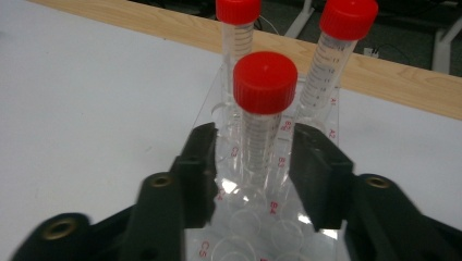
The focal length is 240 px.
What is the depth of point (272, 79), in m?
0.072
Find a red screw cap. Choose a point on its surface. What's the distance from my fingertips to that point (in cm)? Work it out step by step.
Where the fingertips would meet: pixel (249, 144), depth ≈ 11.2 cm
Red screw cap: pixel (238, 12), depth ≈ 10.6 cm
Forward = object depth − fingertip depth = 10.6 − 11.2 = -0.6 cm
Right of the fingertips ≈ -0.5 cm
Down from the fingertips ≈ -5.9 cm
Total distance = √(forward² + right² + down²) = √((-0.6)² + (-0.5)² + (-5.9)²) = 6.0 cm
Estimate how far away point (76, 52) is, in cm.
29.6
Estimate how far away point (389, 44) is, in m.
1.294
